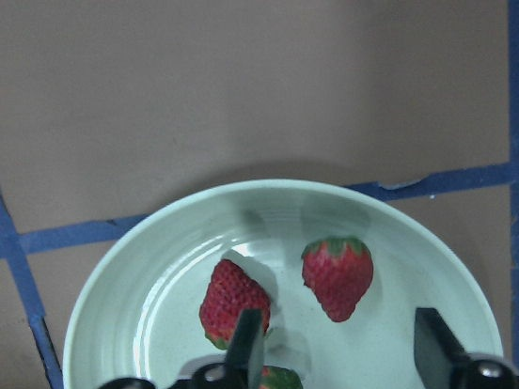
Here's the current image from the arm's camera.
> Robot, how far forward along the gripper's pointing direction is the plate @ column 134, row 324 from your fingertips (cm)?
4.0 centimeters ahead.
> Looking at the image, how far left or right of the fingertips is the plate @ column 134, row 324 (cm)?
For the plate @ column 134, row 324: 9.3 centimeters left.
